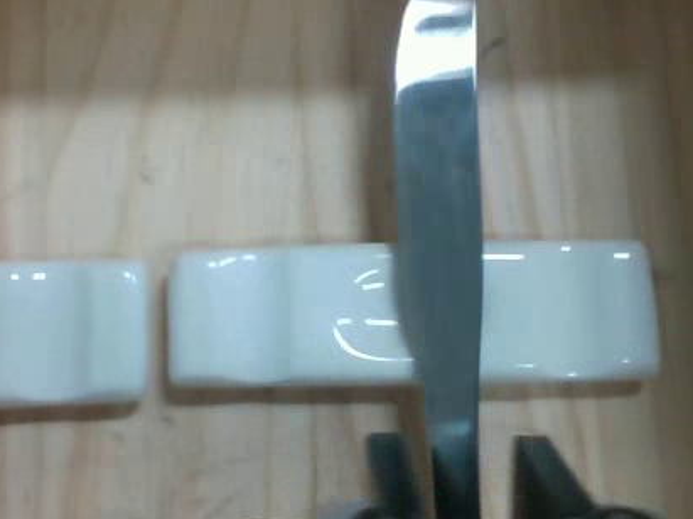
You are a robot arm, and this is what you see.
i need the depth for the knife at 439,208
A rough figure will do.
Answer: About 245mm.
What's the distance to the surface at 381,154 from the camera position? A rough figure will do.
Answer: About 258mm.
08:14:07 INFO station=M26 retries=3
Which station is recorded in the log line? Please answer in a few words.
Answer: Station M26
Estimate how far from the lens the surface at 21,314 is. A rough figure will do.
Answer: About 230mm.
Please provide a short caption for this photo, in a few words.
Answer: Metal knife above white glossy blocks
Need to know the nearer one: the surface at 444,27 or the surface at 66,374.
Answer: The surface at 66,374.
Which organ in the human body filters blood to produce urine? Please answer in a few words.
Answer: The kidney
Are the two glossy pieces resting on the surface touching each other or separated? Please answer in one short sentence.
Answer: The two pieces are separated by a gap.
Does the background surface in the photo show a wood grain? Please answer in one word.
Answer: Yes
